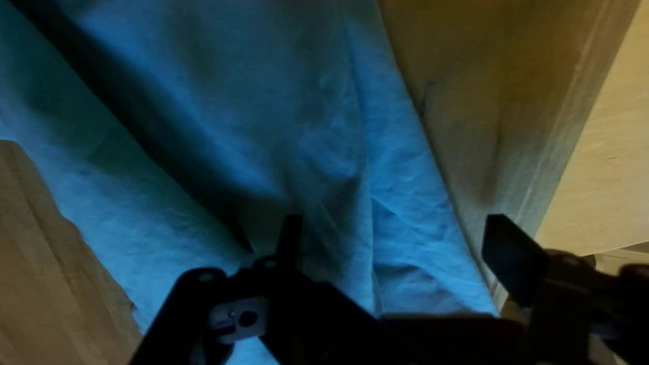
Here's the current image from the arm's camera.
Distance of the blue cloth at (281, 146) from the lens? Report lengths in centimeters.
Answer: 15.1 centimeters
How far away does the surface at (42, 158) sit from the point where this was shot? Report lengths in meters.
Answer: 0.125 meters
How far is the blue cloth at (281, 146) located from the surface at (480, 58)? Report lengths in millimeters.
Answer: 81 millimeters
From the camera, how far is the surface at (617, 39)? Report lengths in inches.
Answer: 5.1 inches
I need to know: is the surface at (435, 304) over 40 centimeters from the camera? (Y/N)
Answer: N
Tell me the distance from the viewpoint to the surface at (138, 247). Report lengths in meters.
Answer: 0.148 meters
